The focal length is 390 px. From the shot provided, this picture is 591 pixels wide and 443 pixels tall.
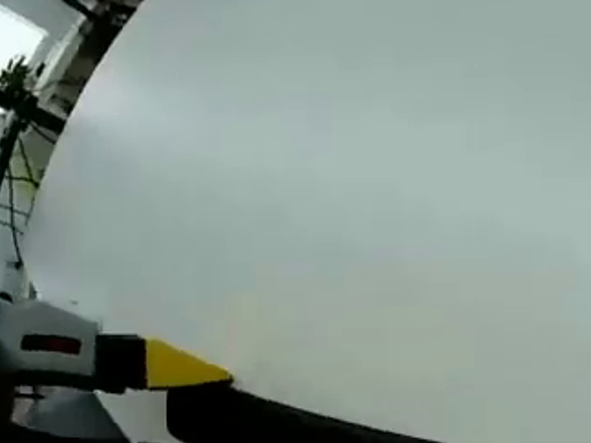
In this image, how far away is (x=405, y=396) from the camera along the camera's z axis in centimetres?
12.9

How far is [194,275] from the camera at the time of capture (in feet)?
0.731

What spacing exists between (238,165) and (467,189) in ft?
0.446

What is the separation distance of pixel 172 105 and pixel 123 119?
0.372 ft

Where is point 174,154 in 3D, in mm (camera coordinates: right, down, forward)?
(-94, -53, 285)

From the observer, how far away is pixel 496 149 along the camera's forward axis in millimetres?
140

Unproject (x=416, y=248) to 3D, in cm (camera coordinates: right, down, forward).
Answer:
(4.7, 1.0, 14.6)

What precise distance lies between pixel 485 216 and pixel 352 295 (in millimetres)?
63

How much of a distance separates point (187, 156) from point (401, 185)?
0.558ft

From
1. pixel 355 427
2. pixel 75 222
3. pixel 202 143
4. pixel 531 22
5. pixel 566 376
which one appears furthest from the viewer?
pixel 75 222

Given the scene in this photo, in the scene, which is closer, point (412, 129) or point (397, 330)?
point (397, 330)

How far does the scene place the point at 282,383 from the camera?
16.3 cm

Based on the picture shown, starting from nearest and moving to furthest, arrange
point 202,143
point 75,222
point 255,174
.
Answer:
point 255,174 → point 202,143 → point 75,222

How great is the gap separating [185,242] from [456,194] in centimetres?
16.5

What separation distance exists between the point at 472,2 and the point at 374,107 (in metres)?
0.087

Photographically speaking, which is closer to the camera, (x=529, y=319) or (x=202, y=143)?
(x=529, y=319)

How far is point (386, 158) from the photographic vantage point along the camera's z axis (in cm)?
16.9

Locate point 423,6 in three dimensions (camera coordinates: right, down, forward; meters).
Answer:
(0.064, -0.130, 0.195)

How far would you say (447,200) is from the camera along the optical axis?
0.145 meters

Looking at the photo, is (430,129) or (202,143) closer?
(430,129)

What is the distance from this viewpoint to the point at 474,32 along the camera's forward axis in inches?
6.58

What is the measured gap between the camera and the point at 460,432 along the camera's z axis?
0.111 meters

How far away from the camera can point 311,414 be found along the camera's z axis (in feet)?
0.469
